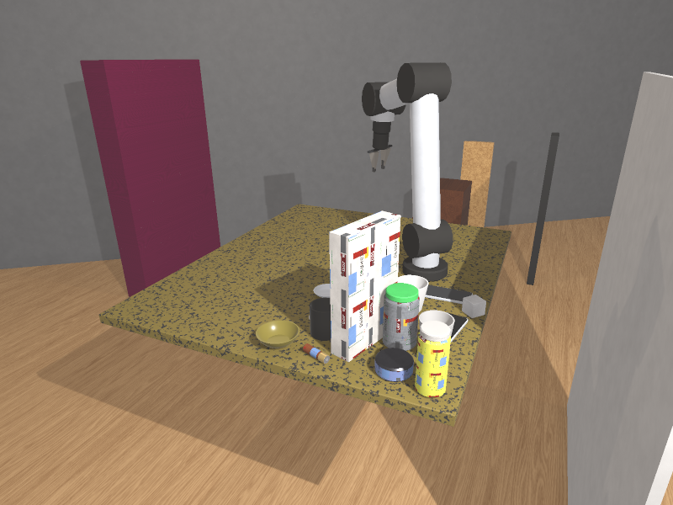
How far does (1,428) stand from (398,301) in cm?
188.4

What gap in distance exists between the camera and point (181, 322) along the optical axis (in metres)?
1.231

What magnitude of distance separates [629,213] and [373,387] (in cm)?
94.9

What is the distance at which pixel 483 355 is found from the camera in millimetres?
2375

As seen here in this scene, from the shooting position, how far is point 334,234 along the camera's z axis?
96.9 cm

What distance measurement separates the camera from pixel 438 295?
1.340 m

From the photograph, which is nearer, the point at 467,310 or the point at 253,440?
the point at 467,310

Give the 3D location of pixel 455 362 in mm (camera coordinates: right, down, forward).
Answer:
(273, 252, 1060)

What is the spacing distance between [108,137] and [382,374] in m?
2.271

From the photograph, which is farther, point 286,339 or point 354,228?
point 286,339

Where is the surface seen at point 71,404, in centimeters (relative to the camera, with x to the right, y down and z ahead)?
(-118.3, 67.9, 206.7)

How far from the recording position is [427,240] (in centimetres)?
139.9

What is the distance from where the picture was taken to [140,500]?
5.288ft

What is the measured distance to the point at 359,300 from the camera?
40.70 inches

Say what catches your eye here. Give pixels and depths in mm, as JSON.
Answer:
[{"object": "jar", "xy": [432, 358], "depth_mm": 907}, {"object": "bowl", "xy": [278, 333], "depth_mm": 1168}, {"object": "battery", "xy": [316, 353], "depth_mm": 1065}]

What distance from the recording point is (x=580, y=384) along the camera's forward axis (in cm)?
175.8

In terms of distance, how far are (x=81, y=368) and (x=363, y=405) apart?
1.425 meters

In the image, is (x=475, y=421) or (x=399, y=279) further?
(x=475, y=421)
